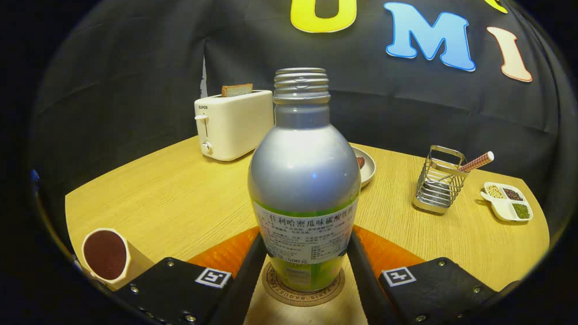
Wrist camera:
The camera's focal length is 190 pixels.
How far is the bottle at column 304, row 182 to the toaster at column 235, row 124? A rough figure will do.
Approximately 39 cm

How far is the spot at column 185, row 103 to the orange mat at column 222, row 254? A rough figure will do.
Approximately 99 cm

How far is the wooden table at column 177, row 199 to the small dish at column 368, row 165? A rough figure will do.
Approximately 39 cm

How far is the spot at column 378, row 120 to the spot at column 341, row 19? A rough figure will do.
Approximately 44 cm

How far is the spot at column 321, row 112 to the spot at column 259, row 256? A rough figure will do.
Approximately 11 cm

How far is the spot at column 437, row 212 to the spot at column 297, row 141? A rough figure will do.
Approximately 30 cm

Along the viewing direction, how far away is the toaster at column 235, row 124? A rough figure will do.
Approximately 43 cm

